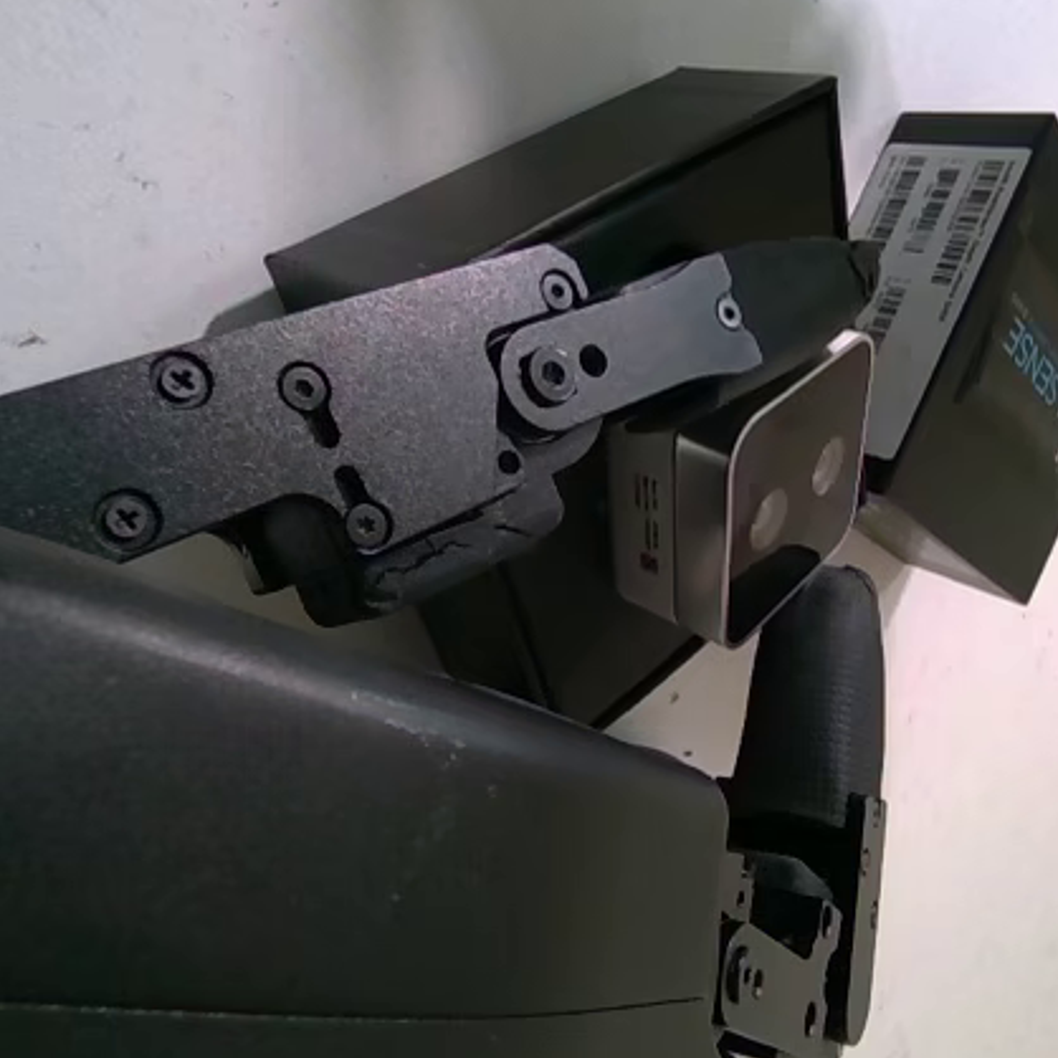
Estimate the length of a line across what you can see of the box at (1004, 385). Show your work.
Real span ~ 12.1 cm
Endpoints: (998, 115), (1010, 598)
Apparent span = sqrt((1010 - 998)**2 + (598 - 115)**2) = 483 px
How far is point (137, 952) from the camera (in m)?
0.053
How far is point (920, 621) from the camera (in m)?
0.313
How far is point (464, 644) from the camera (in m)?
0.159
